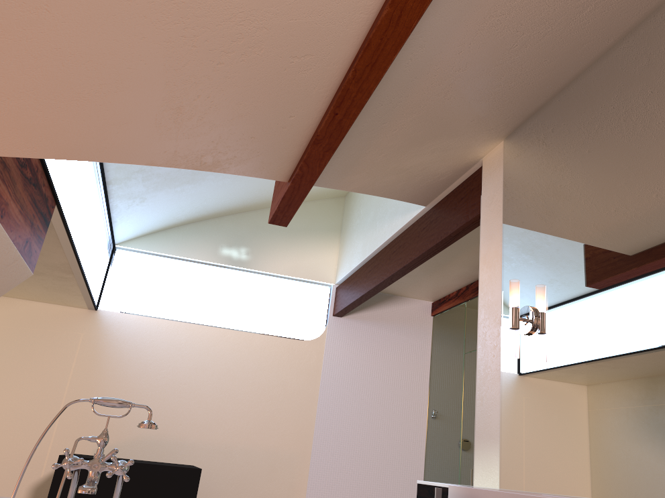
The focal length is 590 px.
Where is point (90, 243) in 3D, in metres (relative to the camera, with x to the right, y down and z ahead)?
(-1.74, -0.04, 4.29)

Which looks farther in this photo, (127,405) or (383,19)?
(127,405)

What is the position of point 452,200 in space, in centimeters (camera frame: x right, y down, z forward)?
(71, -29, 355)

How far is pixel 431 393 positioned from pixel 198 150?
13.4 feet

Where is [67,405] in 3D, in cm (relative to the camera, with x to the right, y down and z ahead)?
(-89, 52, 197)

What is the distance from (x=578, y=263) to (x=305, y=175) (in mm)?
1160

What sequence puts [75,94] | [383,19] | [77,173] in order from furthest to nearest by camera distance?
[77,173], [383,19], [75,94]

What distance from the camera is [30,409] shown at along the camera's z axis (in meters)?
4.63

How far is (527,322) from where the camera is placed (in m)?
2.42

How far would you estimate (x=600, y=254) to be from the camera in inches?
83.2

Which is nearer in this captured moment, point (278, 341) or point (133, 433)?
point (133, 433)

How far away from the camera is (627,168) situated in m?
2.10

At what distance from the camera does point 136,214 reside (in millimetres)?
4817

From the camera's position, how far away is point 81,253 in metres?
3.99

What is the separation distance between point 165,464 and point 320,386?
1672 mm

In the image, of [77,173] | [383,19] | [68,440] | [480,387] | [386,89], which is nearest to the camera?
[383,19]

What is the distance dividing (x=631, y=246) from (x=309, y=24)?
1256 millimetres

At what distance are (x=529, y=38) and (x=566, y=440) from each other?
142 centimetres

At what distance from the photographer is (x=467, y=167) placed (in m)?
3.35

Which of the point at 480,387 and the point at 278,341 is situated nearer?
the point at 480,387

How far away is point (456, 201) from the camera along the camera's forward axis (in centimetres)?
348

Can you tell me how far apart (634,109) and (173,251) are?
13.6ft

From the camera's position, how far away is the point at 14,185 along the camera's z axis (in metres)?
2.16
